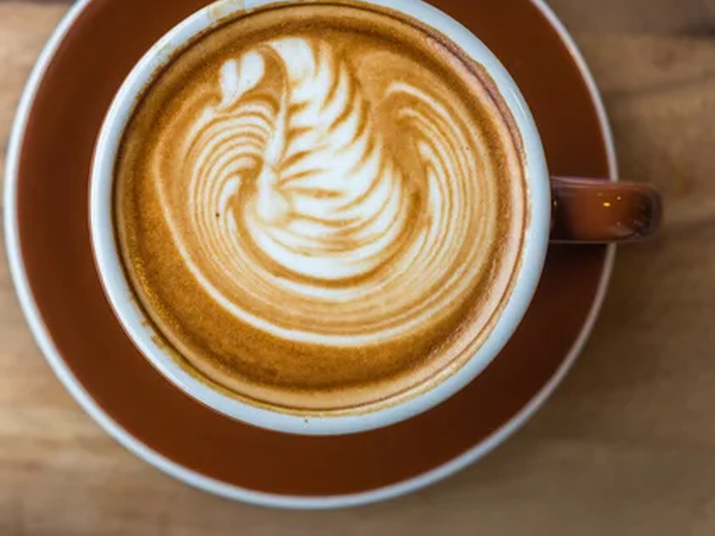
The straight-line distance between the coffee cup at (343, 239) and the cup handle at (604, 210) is 6 centimeters.
